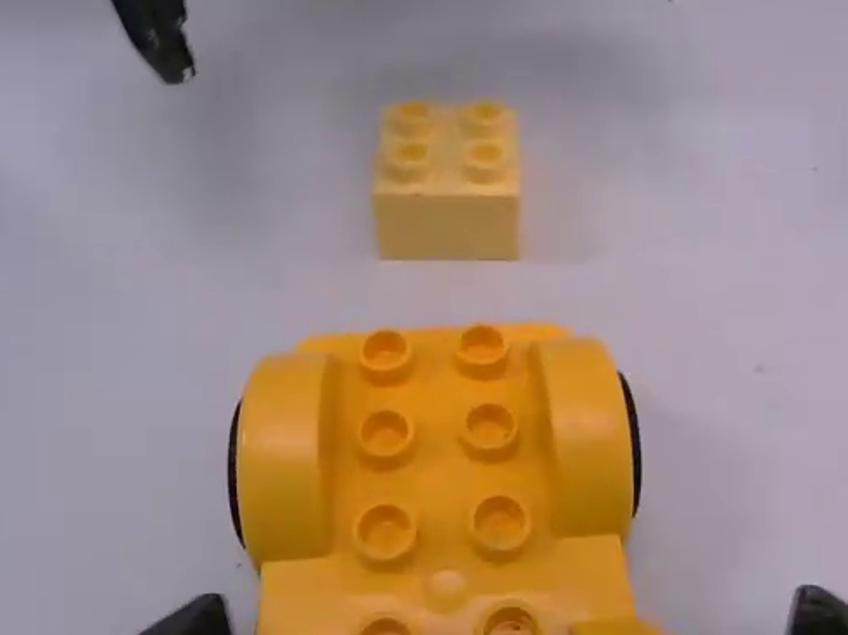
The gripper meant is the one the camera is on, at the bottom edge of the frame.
Along the gripper's own axes, the yellow studded block near (446, 192) is offset from the fingertips by 14 millimetres to the left, 46 millimetres up and 78 millimetres forward.
